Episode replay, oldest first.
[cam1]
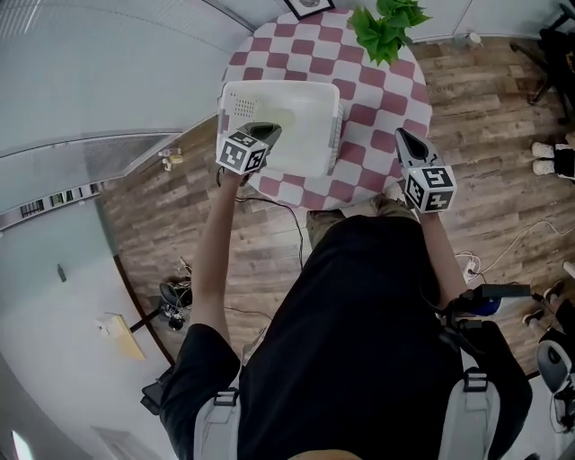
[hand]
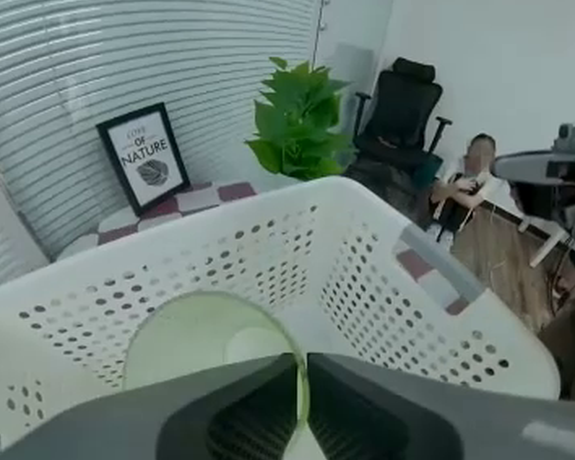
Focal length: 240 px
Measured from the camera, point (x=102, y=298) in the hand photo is 6.9 in away.
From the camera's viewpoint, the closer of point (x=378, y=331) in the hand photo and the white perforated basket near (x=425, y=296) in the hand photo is the white perforated basket near (x=425, y=296) in the hand photo.
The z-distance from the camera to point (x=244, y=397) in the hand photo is 2.8 in.
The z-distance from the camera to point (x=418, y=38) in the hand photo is 59.3 in.
